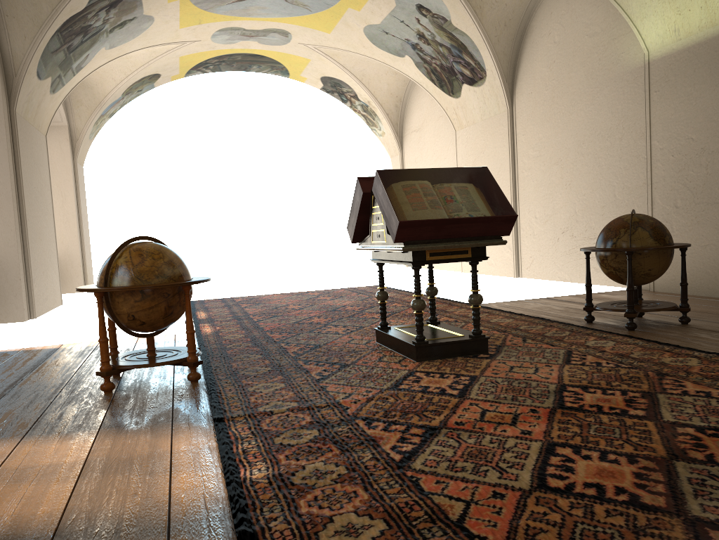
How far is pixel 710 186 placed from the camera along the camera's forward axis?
9.84 metres

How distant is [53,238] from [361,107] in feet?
39.9

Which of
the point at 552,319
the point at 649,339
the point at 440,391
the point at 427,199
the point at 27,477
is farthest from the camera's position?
the point at 552,319

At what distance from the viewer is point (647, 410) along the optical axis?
424 centimetres

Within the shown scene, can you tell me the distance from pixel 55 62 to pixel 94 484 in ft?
41.9

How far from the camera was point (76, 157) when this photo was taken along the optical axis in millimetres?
19929

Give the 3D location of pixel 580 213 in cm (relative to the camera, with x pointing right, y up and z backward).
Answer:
(468, 146, -1319)

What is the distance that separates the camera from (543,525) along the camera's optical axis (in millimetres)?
2697

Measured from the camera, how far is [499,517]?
2.80m

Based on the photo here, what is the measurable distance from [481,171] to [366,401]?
9.73ft

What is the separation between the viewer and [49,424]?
4873 millimetres

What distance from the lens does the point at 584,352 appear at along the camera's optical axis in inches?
245

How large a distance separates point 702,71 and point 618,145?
2245 millimetres

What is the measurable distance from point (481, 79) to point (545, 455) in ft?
45.8

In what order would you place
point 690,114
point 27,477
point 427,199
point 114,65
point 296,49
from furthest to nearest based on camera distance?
point 296,49 > point 114,65 > point 690,114 > point 427,199 > point 27,477

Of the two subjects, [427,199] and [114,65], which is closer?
[427,199]

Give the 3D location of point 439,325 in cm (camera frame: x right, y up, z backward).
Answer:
(95, -51, -734)

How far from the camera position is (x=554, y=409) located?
14.4 ft

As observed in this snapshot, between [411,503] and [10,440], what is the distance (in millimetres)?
3153

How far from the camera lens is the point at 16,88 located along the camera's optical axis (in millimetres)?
12321

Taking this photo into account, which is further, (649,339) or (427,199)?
(649,339)

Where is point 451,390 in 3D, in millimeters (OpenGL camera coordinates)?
(746, -879, -5070)
